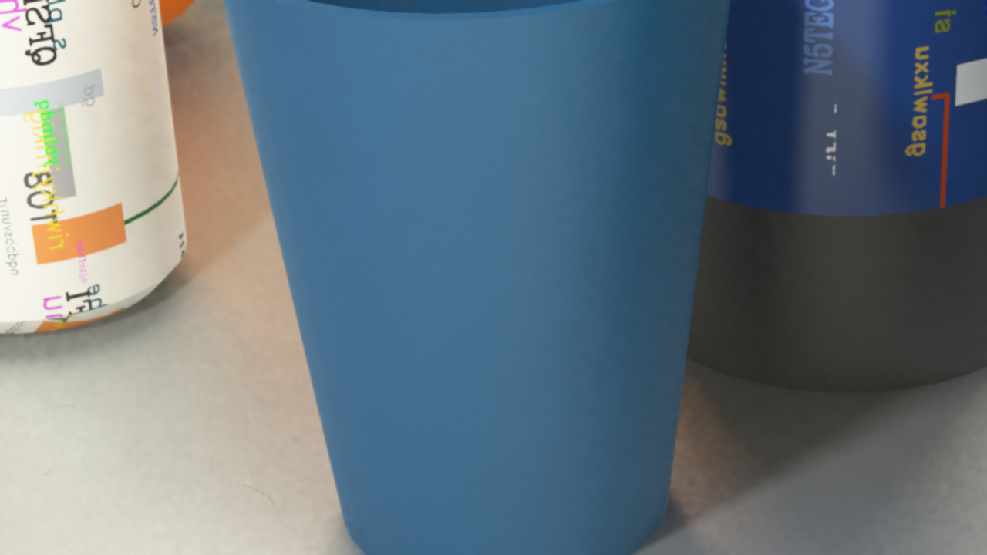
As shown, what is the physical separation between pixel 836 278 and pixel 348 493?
111mm

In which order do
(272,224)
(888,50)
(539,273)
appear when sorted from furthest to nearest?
(272,224) > (888,50) > (539,273)

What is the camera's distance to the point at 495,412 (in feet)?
1.252

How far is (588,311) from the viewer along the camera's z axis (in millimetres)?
375

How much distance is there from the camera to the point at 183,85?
25.20 inches

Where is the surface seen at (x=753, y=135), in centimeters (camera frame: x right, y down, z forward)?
(5.1, -2.8, 44.4)

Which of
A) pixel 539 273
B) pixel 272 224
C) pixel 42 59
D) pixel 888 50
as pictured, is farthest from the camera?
pixel 272 224

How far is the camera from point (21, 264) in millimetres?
490

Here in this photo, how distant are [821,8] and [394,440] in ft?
0.387

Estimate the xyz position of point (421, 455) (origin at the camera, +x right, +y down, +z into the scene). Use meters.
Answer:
(-0.013, 0.031, 0.390)

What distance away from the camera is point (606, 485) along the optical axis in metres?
0.397

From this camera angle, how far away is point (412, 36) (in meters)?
0.344

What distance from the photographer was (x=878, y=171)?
440mm

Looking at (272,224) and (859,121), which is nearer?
(859,121)

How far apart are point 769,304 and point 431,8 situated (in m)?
0.094

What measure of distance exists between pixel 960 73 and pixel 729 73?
4.5 cm

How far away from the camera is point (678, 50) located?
361 millimetres

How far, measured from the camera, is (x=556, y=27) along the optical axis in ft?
1.130

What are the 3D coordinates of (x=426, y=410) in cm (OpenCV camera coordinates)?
(-1.1, 2.3, 38.4)

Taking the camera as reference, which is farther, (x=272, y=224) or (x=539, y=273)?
(x=272, y=224)

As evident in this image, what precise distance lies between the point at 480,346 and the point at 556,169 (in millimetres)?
35

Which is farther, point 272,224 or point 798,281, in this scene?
point 272,224
